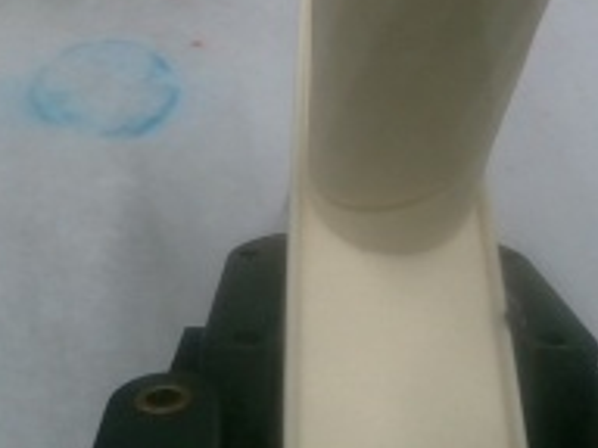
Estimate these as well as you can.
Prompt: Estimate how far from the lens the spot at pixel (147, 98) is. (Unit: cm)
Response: Approximately 22.6 cm.

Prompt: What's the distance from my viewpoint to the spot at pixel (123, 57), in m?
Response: Maybe 0.238 m.

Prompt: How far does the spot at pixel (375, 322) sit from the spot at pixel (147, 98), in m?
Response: 0.164 m

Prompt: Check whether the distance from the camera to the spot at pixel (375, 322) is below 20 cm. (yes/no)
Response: yes

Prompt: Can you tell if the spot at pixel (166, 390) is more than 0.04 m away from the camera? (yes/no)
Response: yes

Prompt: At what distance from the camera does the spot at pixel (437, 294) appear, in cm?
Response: It's 8.5 cm away.

